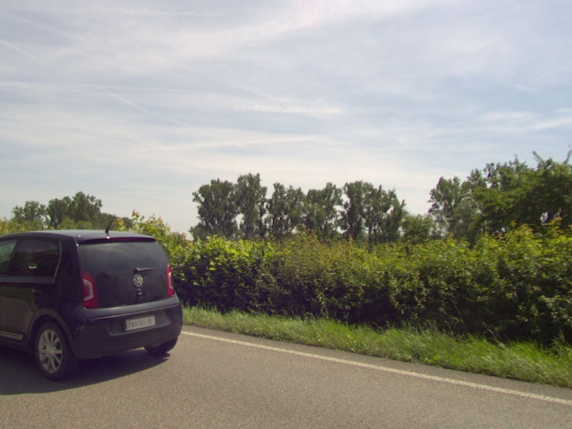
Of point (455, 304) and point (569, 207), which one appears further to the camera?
point (569, 207)

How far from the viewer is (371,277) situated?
8.99 m

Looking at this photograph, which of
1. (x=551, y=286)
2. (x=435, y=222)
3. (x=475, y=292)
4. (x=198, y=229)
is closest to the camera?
(x=198, y=229)

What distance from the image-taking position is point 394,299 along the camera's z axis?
8.59 meters

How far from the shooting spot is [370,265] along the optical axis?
8.98 m

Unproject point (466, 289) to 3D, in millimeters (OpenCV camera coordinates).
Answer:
(2591, 1086, 8078)

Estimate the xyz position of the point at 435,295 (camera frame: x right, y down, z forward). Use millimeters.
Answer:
(2179, 1189, 8132)

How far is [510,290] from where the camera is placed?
753 cm

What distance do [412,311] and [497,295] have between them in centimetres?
129

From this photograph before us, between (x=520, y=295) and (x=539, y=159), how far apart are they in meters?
20.6

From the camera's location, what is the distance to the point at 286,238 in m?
11.2

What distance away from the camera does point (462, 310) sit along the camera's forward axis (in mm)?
8100

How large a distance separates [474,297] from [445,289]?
0.47 meters

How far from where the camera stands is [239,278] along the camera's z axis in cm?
447

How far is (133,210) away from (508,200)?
1934 centimetres

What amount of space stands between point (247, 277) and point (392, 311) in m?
4.93

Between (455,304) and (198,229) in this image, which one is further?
(455,304)

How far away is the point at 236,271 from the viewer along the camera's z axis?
443 centimetres

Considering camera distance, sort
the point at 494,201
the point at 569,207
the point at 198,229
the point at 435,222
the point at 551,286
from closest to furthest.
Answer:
1. the point at 198,229
2. the point at 551,286
3. the point at 569,207
4. the point at 494,201
5. the point at 435,222

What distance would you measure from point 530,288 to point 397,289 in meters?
1.81

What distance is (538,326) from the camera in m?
7.15

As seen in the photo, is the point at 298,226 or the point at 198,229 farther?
the point at 298,226

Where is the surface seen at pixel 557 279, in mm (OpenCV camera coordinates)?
(3506, 841, 7433)
